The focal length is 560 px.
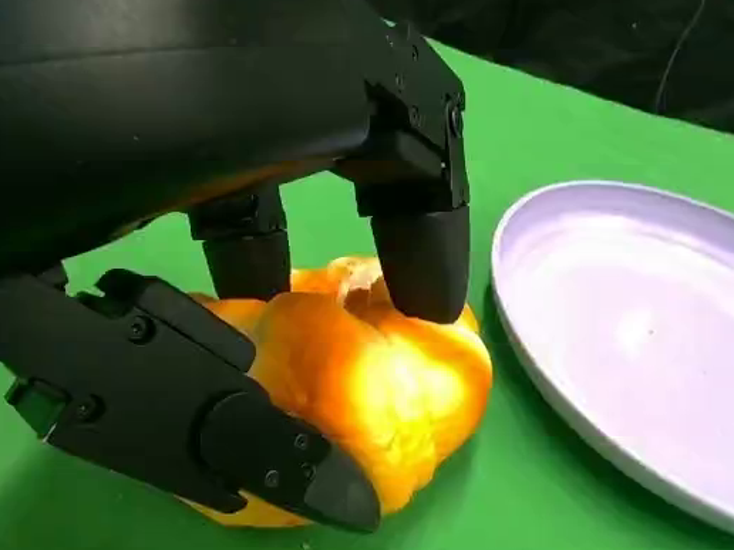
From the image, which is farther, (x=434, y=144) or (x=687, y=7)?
(x=687, y=7)

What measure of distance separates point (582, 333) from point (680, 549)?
9.0 cm

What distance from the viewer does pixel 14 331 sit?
0.07 metres

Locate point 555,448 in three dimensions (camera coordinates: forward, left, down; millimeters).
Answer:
(186, -64, 59)

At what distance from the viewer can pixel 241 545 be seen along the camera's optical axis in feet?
0.47

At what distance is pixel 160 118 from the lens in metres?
0.07

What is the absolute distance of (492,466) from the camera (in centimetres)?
17.6

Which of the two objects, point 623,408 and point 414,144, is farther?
point 623,408

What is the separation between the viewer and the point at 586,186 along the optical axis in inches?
10.72

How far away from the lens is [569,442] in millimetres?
189

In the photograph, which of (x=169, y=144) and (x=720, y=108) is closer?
(x=169, y=144)

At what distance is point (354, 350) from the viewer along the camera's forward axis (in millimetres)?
128

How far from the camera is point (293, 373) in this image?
0.13 meters

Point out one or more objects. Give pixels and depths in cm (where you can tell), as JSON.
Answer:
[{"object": "roll", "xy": [360, 384]}, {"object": "plate", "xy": [686, 341], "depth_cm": 24.0}]

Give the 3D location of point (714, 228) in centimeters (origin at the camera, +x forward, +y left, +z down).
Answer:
(28.6, -18.1, -2.5)

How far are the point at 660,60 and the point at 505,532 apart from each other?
86.3 centimetres

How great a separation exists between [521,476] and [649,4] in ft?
2.73
